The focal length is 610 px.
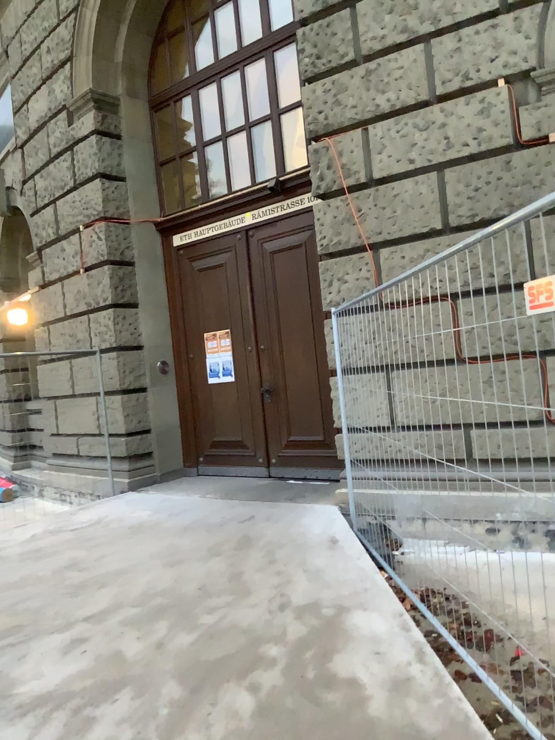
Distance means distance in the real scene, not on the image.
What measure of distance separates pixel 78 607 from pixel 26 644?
0.45 m

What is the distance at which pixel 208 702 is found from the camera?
2.55m

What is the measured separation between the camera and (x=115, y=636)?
10.7 ft

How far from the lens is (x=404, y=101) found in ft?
16.1

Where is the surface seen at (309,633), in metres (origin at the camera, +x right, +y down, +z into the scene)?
(0.17, 1.37, 3.10)

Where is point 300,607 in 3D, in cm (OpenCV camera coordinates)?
(14, 136, 341)

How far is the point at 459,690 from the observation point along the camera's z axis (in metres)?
2.81

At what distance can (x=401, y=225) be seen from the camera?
4918 mm

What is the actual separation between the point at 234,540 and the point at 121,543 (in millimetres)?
910

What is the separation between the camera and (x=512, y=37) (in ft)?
14.7

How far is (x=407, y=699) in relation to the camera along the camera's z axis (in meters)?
2.48

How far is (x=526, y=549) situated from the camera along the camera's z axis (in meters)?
2.21

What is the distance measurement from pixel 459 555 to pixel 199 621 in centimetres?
151

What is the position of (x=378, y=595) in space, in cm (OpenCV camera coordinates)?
(57, 131, 344)

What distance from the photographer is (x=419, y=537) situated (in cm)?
318

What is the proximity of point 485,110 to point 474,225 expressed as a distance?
87cm
